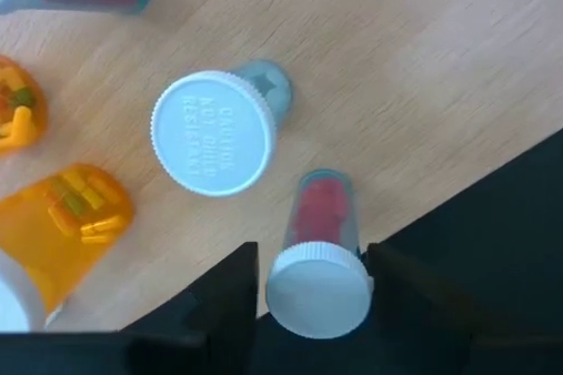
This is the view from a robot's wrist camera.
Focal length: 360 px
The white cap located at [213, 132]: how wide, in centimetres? Approx. 2.5 centimetres
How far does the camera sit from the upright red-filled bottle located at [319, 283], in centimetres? Approx. 8.7 centimetres
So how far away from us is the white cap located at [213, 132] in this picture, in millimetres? Approx. 74 millimetres
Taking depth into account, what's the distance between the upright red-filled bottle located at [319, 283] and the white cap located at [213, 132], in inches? Approx. 1.7 inches
